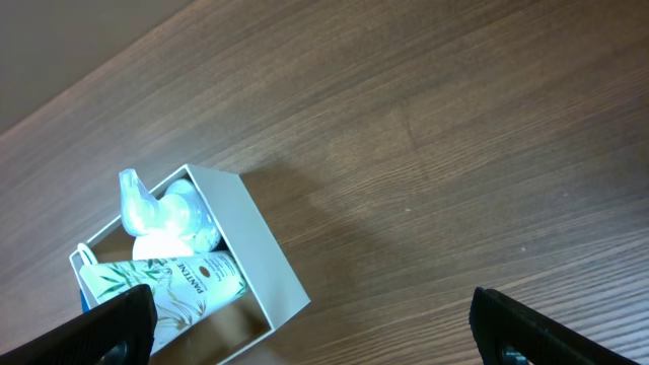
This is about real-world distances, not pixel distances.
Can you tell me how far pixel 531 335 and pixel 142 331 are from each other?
3.73 inches

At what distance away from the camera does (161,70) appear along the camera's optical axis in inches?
18.88

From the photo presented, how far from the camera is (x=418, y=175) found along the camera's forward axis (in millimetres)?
365

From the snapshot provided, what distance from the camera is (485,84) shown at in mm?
355

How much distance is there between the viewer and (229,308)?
16.29 inches

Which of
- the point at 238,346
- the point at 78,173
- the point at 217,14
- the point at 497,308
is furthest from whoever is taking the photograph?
the point at 78,173

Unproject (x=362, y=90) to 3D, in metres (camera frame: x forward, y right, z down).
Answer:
(0.392, 0.049, -0.108)

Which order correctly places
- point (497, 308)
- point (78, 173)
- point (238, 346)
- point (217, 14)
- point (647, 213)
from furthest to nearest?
point (78, 173) > point (217, 14) > point (238, 346) > point (647, 213) > point (497, 308)

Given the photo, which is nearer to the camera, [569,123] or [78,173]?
[569,123]

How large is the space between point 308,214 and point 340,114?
4.98 inches

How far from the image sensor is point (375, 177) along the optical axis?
37.8cm

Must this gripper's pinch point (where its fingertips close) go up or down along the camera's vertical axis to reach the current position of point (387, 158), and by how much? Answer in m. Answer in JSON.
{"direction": "up", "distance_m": 0.061}

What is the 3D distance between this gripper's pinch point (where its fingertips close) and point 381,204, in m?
0.287

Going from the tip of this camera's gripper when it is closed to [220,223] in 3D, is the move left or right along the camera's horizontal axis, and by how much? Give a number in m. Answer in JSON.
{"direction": "left", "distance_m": 0.098}

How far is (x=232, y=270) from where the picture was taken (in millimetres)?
337

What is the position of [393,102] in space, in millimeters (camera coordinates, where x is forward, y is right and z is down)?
(380, 84, -91)

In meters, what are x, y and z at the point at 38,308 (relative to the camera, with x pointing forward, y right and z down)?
(0.504, -0.439, 0.197)

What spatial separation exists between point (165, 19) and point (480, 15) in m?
0.431

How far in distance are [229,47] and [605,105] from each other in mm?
441

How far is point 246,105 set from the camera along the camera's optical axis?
17.09 inches

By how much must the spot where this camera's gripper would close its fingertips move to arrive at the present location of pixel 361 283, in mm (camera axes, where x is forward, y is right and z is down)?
(277, 45, 81)

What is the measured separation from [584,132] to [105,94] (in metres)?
0.630

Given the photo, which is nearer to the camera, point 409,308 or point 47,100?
point 409,308

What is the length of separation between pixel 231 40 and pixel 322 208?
265 mm

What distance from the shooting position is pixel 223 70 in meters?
0.450

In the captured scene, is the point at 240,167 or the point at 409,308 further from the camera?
the point at 240,167

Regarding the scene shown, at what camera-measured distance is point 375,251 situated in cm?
37.0
